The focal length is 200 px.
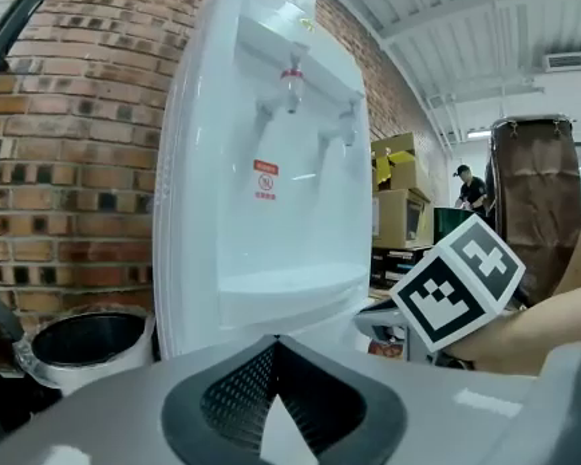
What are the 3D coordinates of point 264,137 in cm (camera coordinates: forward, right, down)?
(21.9, -2.9, -11.0)

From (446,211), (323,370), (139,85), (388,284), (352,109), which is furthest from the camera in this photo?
(446,211)

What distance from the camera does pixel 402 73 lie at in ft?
6.820

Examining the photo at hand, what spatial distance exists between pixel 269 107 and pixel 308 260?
0.197m

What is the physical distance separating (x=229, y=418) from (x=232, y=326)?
0.105 meters

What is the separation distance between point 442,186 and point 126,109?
465.9 centimetres

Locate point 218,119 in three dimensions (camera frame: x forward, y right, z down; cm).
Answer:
(15.2, -5.9, -9.6)

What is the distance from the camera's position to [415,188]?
2.331ft

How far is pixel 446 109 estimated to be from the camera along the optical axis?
9.558 feet

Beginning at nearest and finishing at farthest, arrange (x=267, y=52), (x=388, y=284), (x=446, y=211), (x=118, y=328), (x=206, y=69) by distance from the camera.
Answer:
(x=206, y=69) < (x=267, y=52) < (x=118, y=328) < (x=388, y=284) < (x=446, y=211)

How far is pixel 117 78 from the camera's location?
355 millimetres

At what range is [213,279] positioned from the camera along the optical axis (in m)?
0.150

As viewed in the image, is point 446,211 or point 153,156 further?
point 446,211

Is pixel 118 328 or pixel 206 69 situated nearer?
pixel 206 69

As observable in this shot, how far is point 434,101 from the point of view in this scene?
2.774 metres

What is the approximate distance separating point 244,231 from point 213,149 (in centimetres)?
8.5

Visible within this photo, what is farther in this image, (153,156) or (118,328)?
(153,156)

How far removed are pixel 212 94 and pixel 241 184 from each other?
0.292ft

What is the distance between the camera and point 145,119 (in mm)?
423

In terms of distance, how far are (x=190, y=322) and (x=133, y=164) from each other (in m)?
0.489

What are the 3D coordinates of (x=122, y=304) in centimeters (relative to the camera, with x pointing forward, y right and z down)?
(39.4, -42.0, 18.3)

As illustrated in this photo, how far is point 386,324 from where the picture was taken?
0.202 meters

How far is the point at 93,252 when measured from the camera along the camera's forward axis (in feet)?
1.158
